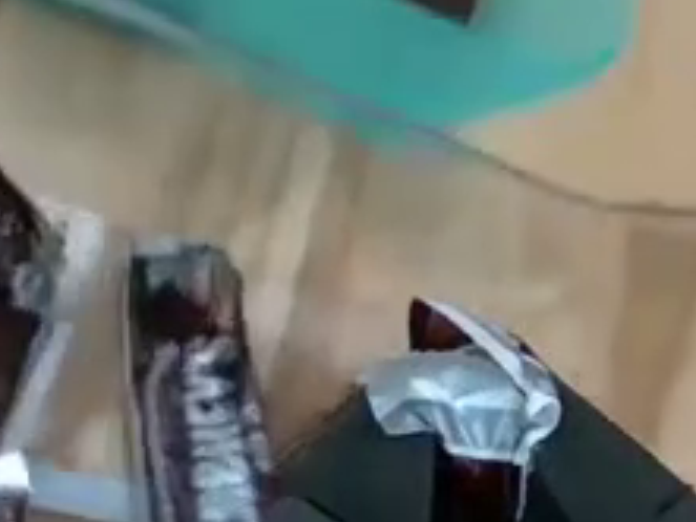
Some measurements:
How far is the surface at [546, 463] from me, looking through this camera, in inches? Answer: About 3.2 in from the camera.
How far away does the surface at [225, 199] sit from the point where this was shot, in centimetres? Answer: The surface at [225, 199] sits about 25.2 cm away.
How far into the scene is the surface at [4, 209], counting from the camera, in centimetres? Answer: 21.2 cm from the camera.
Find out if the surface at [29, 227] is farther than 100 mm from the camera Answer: Yes.
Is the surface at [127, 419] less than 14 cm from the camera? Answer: No.
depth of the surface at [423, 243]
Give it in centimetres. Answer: Maybe 27.3 cm.
